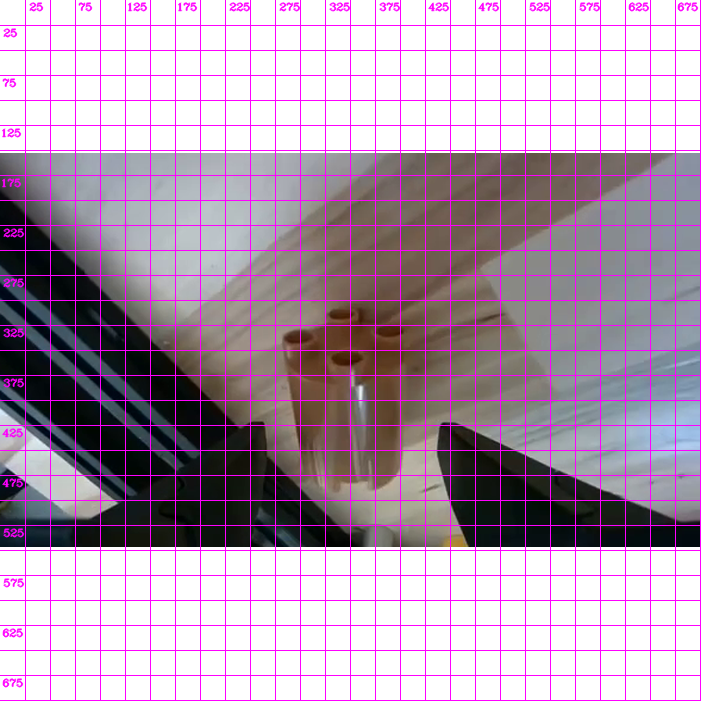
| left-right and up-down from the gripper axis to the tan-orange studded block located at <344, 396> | 0.2 inches to the left, 0.7 inches up |
